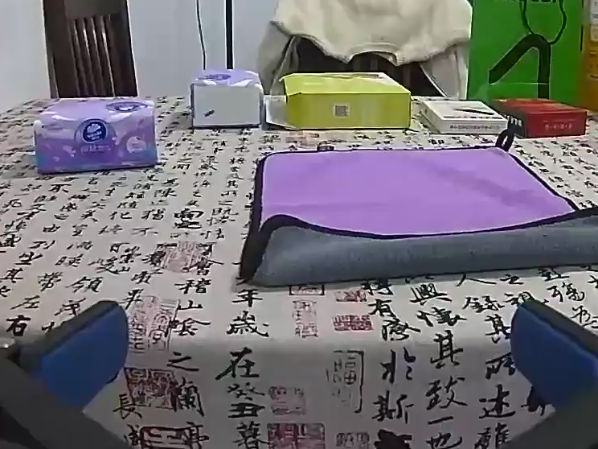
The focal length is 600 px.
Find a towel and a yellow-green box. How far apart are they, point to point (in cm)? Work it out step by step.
Towel: at (406, 206), depth: about 51.4 cm
Yellow-green box: at (346, 101), depth: about 80.9 cm
Gap in the image plane: about 12.4 cm
Depth gap = 80.9 - 51.4 = 29.5 cm
Total distance = sqrt(gap in the image plane^2 + depth gap^2) = sqrt(12.4^2 + 29.5^2) = 32.0 cm
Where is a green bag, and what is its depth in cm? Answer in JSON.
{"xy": [526, 33], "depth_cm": 91.5}
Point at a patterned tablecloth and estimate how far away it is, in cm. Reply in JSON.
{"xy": [4, 266], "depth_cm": 39.1}
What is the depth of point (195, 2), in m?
2.064
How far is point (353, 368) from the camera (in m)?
0.321
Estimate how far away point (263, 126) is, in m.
0.831
